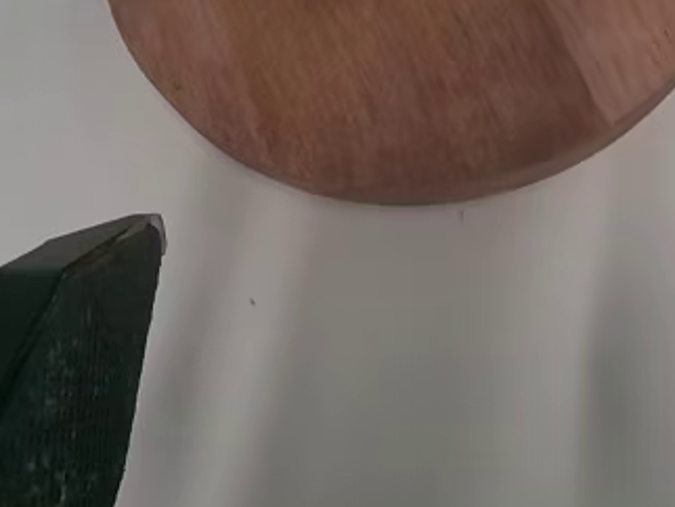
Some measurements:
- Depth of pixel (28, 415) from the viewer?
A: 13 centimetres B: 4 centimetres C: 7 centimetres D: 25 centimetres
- C
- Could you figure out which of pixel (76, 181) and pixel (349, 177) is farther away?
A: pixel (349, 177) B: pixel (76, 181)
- B
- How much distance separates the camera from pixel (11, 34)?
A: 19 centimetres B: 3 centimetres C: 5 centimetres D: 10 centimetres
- A
